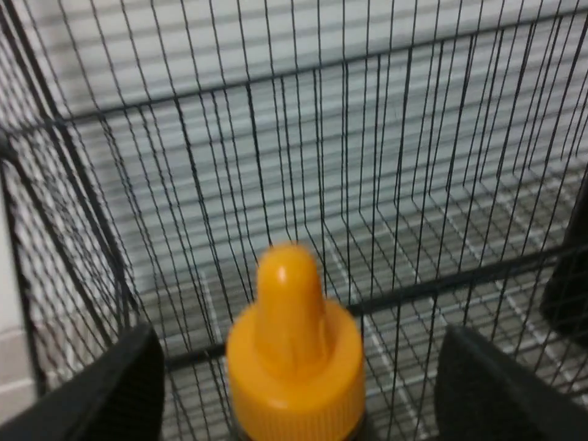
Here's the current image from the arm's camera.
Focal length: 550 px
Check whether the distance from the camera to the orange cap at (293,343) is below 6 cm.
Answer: No
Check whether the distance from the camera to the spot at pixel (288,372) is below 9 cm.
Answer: No
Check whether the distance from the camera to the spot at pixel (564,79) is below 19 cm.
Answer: No
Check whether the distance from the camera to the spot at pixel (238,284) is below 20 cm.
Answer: No
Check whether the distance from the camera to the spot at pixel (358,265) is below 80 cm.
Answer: Yes
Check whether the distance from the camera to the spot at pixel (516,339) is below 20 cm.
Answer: No
